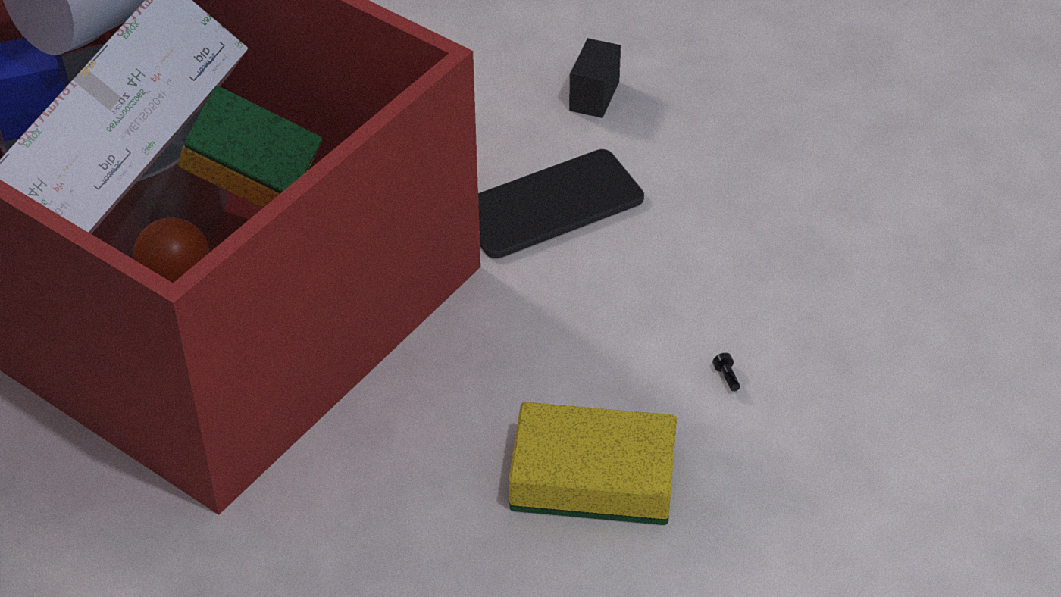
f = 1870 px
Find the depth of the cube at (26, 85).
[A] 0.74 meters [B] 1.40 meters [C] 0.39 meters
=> B
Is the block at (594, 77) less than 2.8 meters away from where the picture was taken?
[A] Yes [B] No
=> A
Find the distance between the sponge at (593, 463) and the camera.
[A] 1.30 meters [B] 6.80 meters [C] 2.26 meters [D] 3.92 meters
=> A
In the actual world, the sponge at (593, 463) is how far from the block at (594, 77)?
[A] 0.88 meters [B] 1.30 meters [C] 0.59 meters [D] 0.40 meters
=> D
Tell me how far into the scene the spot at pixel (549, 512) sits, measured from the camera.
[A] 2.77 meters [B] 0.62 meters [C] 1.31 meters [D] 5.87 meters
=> C
